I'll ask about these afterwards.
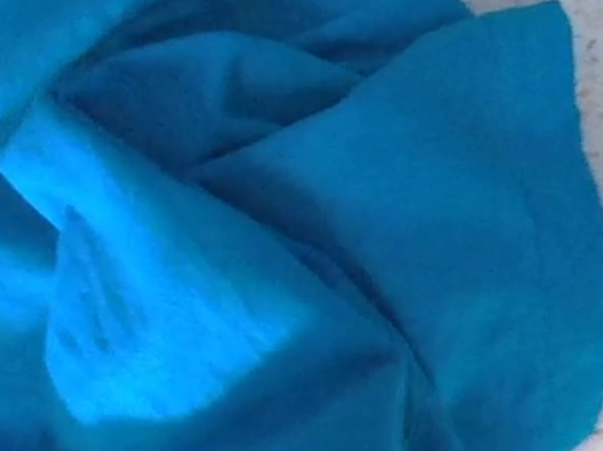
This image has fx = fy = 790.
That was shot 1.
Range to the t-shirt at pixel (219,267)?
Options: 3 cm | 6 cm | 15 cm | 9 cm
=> 15 cm
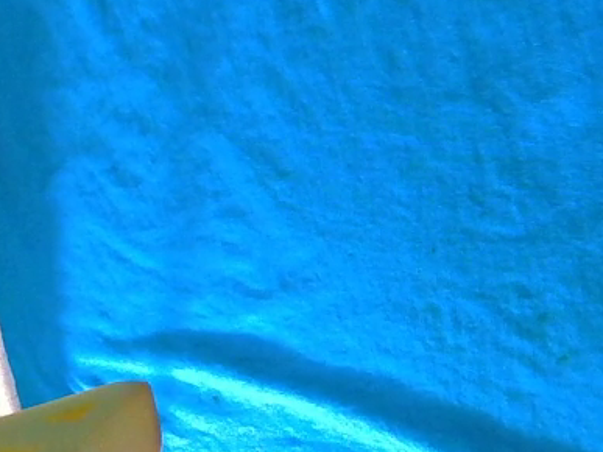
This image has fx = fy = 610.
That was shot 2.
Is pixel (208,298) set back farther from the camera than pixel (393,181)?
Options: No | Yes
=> Yes
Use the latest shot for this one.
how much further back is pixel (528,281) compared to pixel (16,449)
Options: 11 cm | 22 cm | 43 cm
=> 11 cm
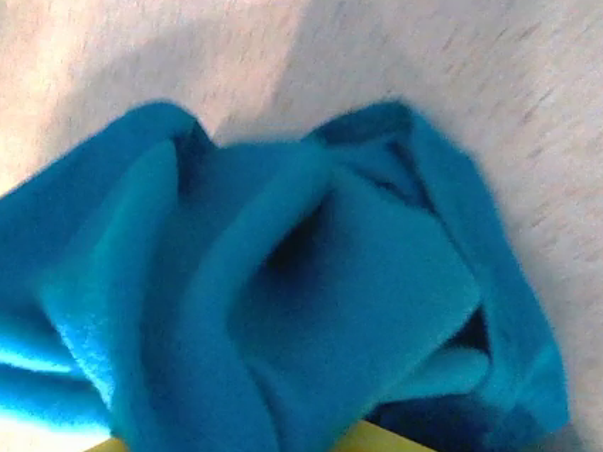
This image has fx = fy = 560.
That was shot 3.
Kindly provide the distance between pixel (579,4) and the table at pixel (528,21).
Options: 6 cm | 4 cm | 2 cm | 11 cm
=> 2 cm
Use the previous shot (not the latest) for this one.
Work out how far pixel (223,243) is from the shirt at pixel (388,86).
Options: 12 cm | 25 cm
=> 12 cm
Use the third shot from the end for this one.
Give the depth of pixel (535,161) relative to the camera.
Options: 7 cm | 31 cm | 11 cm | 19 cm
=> 19 cm
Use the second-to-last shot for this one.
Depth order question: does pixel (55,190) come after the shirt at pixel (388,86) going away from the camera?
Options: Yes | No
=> Yes
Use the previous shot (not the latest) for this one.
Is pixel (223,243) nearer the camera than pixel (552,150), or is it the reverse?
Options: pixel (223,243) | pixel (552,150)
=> pixel (552,150)
